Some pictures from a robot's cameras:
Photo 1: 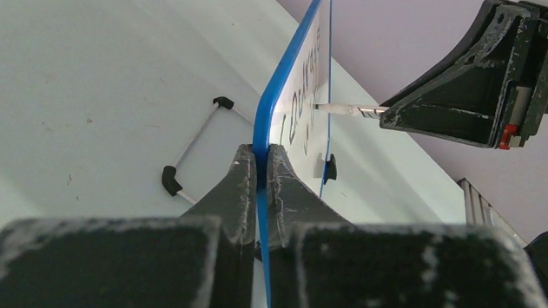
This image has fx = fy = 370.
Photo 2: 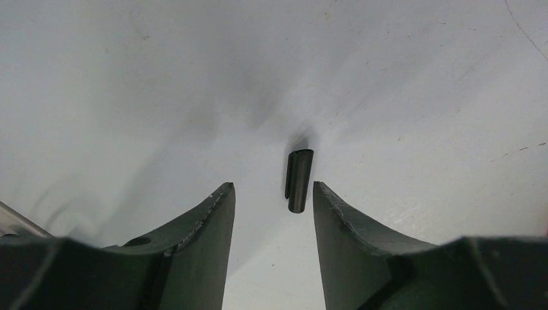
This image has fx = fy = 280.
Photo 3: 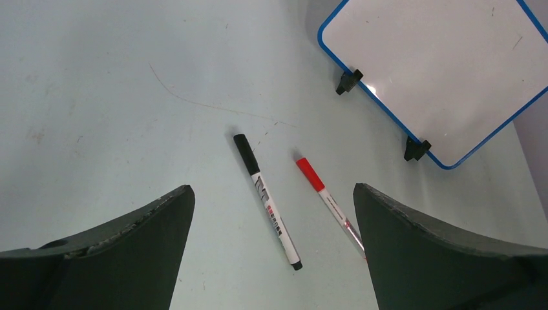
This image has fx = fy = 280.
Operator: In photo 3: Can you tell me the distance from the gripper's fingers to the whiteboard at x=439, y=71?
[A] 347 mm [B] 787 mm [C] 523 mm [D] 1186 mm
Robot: [A]
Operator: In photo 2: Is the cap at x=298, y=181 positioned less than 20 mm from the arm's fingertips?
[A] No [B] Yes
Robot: [A]
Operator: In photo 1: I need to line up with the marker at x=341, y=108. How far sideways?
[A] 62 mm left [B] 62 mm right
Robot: [B]
